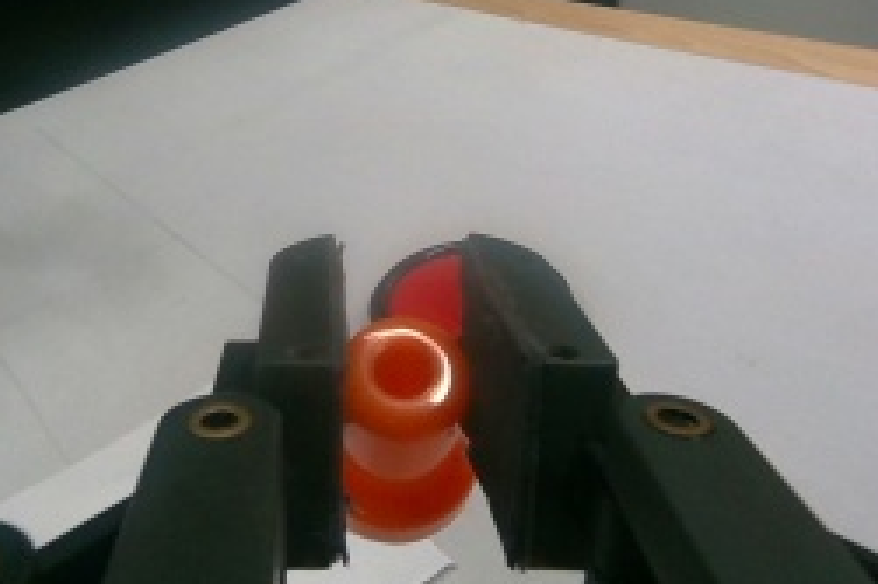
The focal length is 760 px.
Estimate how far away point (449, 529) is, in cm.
20.5
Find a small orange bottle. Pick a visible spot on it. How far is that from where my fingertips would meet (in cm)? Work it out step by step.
Where the fingertips would meet: at (394, 302), depth ≈ 11.2 cm
Small orange bottle: at (404, 466), depth ≈ 9.6 cm
Forward = object depth - fingertip depth = 9.6 - 11.2 = -1.6 cm
Right of the fingertips ≈ 0.0 cm
Down from the fingertips ≈ 2.0 cm
Distance = √(forward² + right² + down²) = √((-1.6)² + 0.0² + 2.0²) = 2.6 cm
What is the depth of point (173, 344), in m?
0.289
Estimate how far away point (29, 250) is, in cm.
36.3
